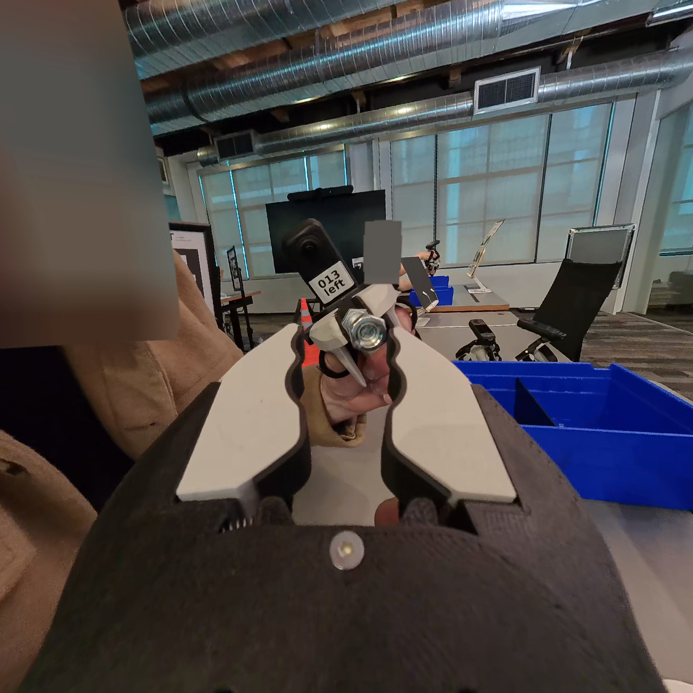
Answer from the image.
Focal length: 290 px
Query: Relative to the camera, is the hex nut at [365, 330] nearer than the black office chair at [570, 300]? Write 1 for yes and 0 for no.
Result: 1
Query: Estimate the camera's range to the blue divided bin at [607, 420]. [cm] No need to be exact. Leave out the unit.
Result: 47
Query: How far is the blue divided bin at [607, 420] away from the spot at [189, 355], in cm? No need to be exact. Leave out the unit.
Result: 62
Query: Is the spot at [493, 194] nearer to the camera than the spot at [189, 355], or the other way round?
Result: spot at [189, 355]
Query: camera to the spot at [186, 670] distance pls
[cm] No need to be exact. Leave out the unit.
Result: 4
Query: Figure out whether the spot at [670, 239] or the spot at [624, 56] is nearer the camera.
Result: spot at [624, 56]
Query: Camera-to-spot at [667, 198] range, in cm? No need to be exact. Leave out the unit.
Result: 371
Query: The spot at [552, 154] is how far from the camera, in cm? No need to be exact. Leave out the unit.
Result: 415
